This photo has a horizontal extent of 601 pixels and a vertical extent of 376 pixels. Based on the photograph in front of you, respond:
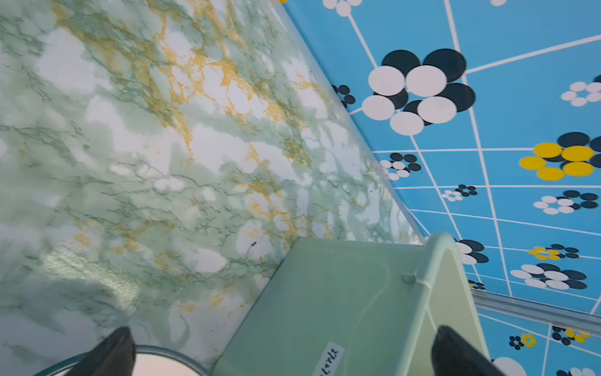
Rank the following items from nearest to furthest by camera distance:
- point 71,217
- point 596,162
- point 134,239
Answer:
point 71,217, point 134,239, point 596,162

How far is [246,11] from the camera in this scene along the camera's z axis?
1.190 ft

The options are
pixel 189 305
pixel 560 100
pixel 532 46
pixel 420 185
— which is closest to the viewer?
pixel 189 305

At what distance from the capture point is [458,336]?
9.4 cm

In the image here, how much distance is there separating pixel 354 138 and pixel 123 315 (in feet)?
1.401

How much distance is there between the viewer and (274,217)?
0.405 metres

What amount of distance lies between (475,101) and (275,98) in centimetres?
29.6

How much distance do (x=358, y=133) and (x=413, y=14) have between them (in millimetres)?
219

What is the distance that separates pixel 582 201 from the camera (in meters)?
0.552

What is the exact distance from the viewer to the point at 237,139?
355 millimetres

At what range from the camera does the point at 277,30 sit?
15.91 inches

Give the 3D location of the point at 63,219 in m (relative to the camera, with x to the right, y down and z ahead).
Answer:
(-0.187, 0.023, 0.227)

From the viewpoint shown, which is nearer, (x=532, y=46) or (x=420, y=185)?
(x=532, y=46)

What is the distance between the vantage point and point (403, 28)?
411mm

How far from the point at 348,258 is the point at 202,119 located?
0.711 feet

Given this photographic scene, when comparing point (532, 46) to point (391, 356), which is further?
point (532, 46)

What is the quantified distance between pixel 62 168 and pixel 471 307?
42.9cm

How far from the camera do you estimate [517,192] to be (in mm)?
592

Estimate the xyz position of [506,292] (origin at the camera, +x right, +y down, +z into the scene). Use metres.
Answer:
(0.579, 0.275, 0.934)

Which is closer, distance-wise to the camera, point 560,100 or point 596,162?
point 560,100

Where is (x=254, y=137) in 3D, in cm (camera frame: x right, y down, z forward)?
(-5.8, -6.0, 37.5)

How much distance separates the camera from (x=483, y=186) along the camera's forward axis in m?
0.612

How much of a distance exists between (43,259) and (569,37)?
0.553 meters
